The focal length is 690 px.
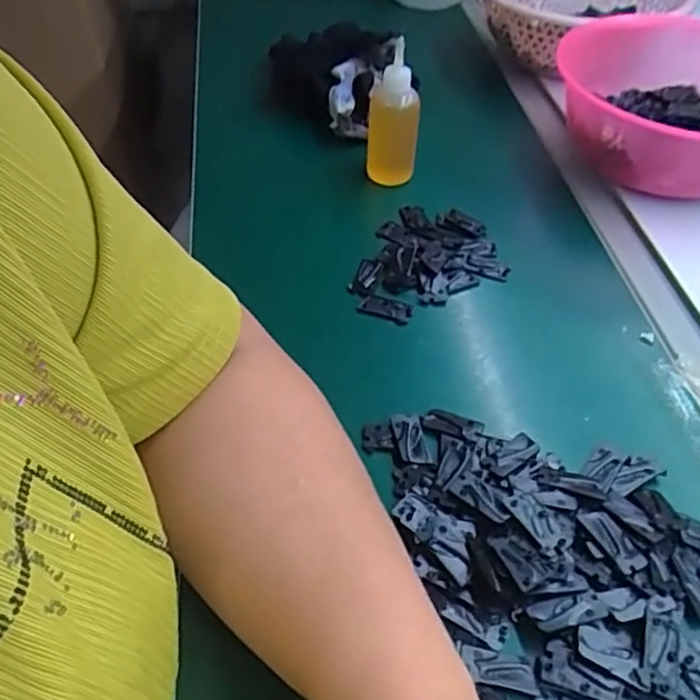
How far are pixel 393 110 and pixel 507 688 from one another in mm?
397

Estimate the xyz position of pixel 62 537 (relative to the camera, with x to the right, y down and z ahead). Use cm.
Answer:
(-9.3, 6.0, 22.2)

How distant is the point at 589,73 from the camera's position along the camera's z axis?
2.098ft

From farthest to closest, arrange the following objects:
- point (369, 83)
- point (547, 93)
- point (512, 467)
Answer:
point (547, 93), point (369, 83), point (512, 467)

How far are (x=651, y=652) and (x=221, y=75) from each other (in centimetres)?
59.0

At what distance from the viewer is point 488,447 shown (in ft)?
1.238

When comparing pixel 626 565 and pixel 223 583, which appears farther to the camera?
pixel 626 565

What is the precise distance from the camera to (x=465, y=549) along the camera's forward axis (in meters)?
0.331

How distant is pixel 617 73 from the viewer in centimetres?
62.3

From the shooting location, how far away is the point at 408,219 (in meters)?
0.511

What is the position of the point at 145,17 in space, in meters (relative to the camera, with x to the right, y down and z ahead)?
(-0.350, -0.569, 1.177)

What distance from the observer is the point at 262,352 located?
1.091ft

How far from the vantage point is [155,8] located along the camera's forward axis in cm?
115.6

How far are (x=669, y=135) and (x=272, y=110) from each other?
340 millimetres

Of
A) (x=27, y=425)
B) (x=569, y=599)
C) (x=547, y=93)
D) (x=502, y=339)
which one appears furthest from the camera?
(x=547, y=93)

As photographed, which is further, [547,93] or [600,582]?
[547,93]

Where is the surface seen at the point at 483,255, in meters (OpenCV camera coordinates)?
(0.094, -0.067, 0.485)

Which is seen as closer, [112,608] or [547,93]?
[112,608]

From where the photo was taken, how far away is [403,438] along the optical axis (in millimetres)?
379

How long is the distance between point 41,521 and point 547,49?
1.828ft

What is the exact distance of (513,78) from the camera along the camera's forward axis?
0.670 metres

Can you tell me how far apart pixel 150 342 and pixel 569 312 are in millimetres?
299

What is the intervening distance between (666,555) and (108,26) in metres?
0.902
